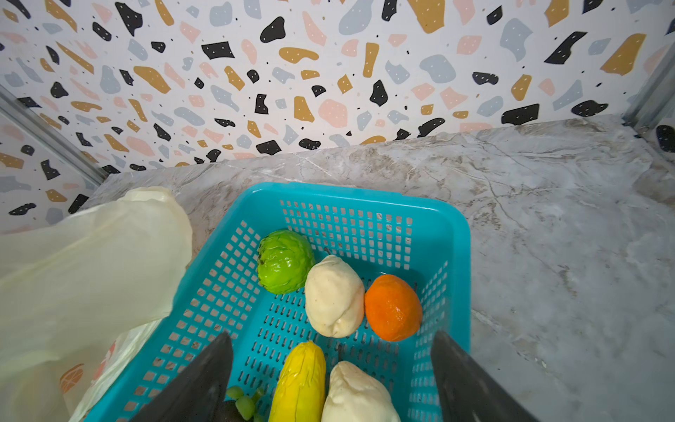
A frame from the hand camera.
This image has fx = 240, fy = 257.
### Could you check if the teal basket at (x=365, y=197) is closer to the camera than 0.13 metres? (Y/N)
N

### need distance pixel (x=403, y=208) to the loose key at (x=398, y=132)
I can't see the loose key here.

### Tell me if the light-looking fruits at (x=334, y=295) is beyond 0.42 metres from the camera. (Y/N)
N

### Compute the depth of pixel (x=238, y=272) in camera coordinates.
0.289 metres

